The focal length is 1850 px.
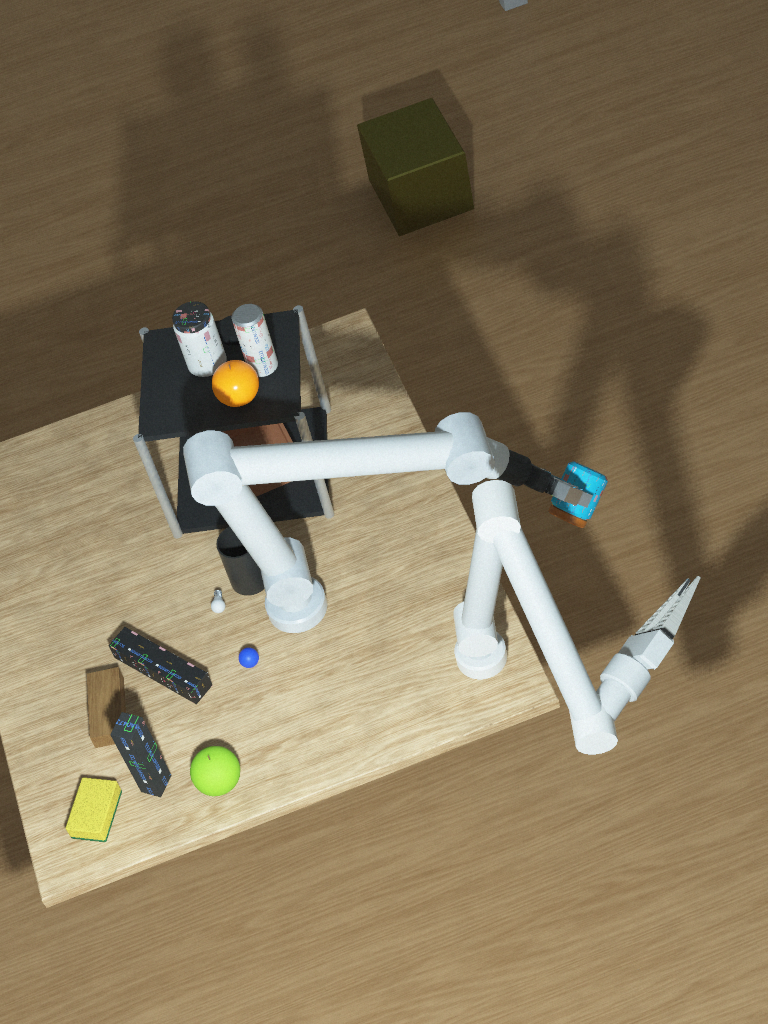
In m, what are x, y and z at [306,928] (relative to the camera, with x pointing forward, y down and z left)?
(3.696, 0.834, 0.155)

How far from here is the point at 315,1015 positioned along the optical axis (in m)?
3.581

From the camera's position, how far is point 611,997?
11.510ft

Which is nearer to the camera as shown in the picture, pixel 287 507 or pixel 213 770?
pixel 213 770

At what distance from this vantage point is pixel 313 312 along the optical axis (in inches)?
186.61

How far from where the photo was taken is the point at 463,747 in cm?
389.1

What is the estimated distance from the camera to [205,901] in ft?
12.363

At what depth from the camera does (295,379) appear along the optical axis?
10.342 feet

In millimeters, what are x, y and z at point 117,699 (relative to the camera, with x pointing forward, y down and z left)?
(3105, 315, 448)

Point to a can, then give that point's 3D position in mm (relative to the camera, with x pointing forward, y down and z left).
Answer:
(255, 339), at (3090, -289, 215)

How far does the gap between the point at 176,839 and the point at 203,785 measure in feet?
0.325

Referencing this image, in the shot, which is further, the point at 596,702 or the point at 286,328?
the point at 286,328

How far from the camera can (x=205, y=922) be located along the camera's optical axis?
3.740 m

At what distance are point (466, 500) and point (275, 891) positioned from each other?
1.045 meters

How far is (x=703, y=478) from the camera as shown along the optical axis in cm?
421.9

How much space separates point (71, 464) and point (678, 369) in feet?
5.319

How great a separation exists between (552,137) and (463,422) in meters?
2.231

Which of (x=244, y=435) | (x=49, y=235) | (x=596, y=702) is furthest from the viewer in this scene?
(x=49, y=235)

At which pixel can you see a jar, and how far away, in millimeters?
(198, 338), 3108 millimeters
